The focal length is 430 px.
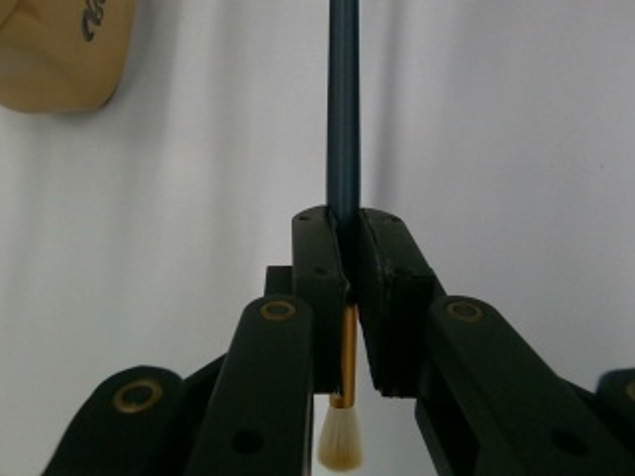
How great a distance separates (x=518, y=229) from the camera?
0.562 feet

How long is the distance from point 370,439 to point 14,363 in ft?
0.509

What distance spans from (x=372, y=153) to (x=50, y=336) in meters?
0.156

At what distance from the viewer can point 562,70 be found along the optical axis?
0.169 meters

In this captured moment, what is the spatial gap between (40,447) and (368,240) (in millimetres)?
185

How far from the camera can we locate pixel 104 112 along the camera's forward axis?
0.176 meters

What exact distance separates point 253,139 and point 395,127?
0.188 feet

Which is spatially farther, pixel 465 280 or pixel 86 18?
pixel 465 280

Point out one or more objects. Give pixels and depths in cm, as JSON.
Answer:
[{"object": "paintbrush", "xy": [342, 110], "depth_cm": 9.1}]

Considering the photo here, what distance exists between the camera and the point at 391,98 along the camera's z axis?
0.564ft

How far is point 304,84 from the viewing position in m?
0.173

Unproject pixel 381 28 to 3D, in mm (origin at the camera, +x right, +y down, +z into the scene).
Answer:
(25, -83, 172)

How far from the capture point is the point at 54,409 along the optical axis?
18.0 centimetres

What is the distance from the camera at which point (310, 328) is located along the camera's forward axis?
0.218 feet

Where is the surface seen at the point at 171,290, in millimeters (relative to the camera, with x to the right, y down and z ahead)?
(-61, 22, 177)

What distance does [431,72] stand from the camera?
17.1cm

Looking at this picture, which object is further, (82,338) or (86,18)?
(82,338)
